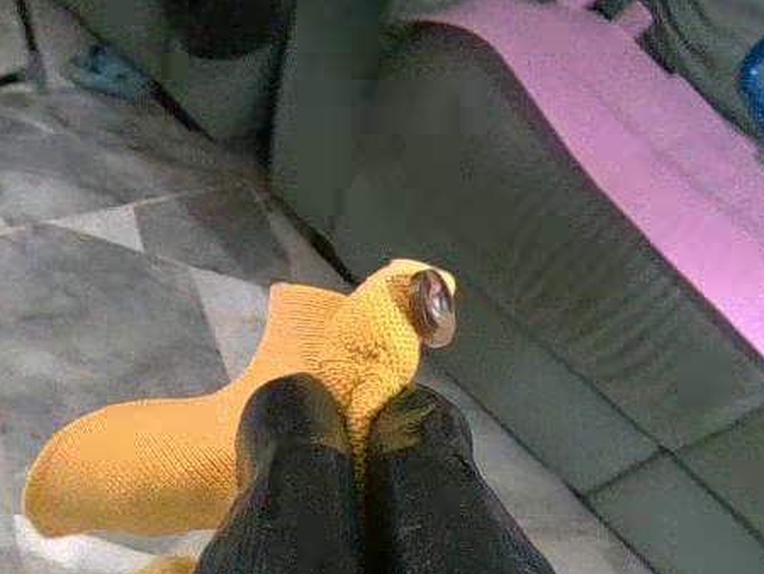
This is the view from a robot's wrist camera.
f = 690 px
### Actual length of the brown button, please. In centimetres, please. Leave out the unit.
1.1

